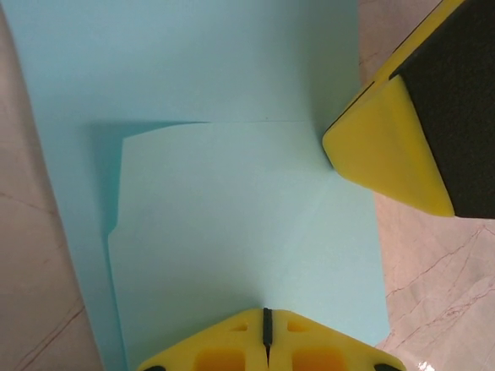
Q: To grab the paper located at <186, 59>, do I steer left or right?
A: left
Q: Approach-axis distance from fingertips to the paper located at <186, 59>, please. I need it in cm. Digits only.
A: 1.8
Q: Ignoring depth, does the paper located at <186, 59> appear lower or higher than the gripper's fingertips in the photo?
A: higher
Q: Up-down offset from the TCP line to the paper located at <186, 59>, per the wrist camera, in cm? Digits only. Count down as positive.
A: -6.9
